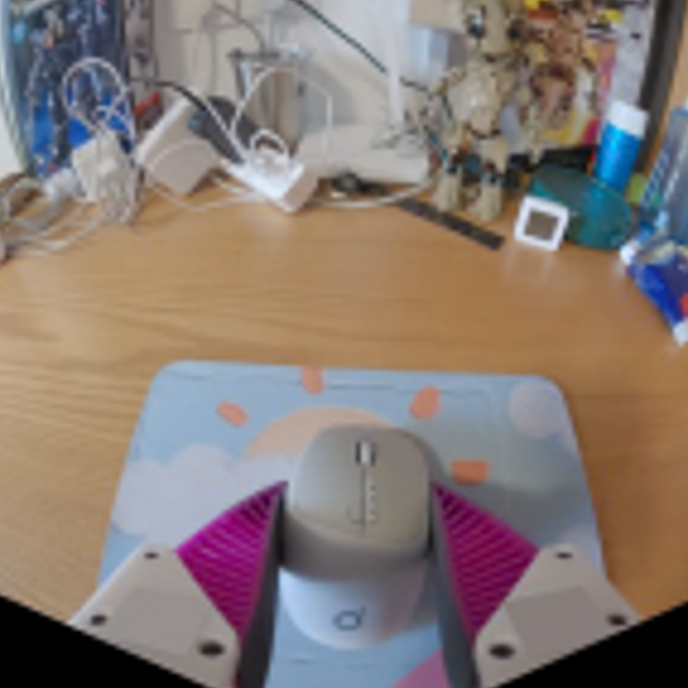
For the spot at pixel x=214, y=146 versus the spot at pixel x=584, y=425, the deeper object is the spot at pixel x=214, y=146.
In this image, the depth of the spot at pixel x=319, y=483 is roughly 0.141 metres.
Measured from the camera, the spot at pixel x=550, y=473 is 0.210 metres away.
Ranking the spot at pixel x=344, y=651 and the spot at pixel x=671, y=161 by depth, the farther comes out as the spot at pixel x=671, y=161.
